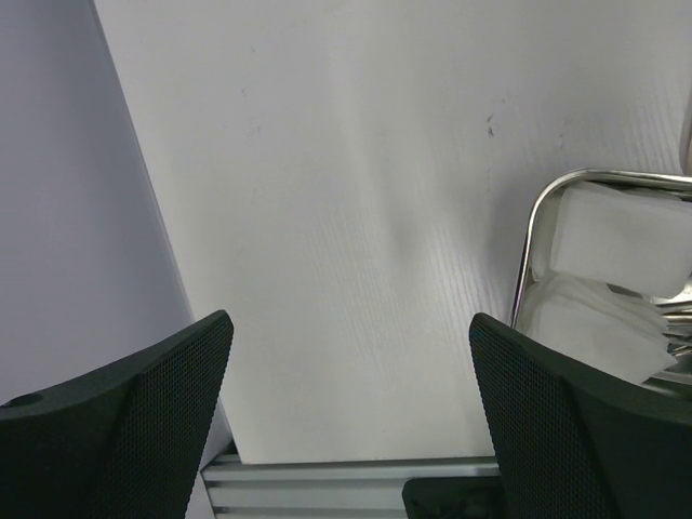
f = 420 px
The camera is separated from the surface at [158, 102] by 35.7 cm.
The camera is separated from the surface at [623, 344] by 24.0 cm.
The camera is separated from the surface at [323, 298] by 34.2 cm.
